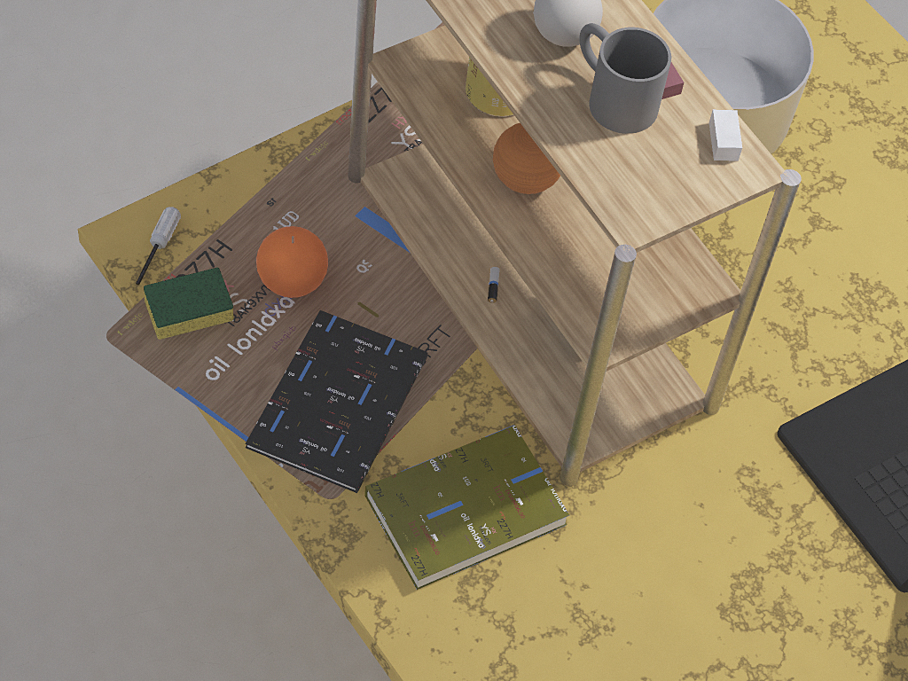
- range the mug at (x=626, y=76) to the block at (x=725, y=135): 0.12 metres.
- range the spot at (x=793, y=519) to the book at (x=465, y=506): 0.36 metres.
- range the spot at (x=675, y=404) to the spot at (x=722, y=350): 0.11 metres.
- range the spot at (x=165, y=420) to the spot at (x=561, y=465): 0.89 metres.
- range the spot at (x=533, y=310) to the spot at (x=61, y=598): 0.85 metres.
